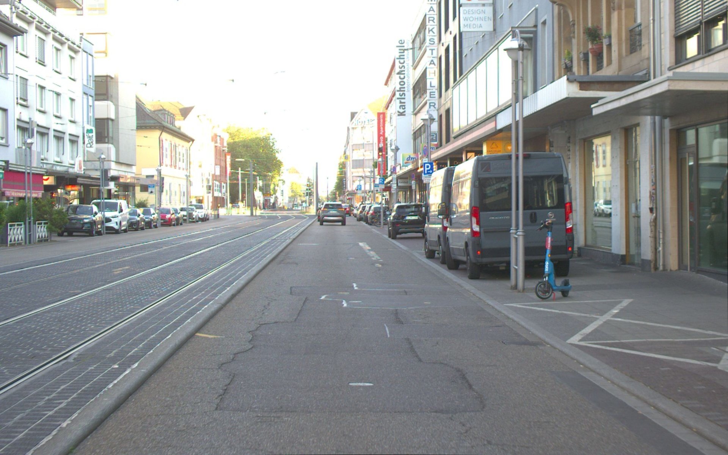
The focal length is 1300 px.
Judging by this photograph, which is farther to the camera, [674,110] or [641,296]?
[674,110]

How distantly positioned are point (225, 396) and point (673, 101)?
13.8 m

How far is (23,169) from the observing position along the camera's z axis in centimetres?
6056

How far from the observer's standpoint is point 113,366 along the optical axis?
11367 mm

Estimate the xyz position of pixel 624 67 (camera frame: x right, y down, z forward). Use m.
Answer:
(6.15, -3.61, 30.40)

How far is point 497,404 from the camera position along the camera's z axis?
10050 mm

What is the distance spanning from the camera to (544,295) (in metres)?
21.3

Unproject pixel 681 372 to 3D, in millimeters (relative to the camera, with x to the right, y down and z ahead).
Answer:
(2892, 1346, 11764)

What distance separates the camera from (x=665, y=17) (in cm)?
2648

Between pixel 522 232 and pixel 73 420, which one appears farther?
pixel 522 232

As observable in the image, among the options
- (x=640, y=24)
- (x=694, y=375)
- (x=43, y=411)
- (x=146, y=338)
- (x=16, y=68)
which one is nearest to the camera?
(x=43, y=411)

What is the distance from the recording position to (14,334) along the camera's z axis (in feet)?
46.9

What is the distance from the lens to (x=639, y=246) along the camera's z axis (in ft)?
96.2

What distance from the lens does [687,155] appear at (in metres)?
25.5

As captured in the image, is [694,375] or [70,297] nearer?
[694,375]

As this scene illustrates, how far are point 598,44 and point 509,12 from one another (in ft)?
54.7

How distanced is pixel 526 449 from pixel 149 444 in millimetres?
2393

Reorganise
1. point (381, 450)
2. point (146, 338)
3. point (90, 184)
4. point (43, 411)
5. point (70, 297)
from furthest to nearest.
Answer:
point (90, 184)
point (70, 297)
point (146, 338)
point (43, 411)
point (381, 450)

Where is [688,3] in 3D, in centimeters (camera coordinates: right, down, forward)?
(637, -425, 2535)

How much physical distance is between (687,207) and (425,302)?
7.78 metres

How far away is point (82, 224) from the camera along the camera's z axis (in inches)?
2620

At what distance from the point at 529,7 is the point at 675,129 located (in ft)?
67.3

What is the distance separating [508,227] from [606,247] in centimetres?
823
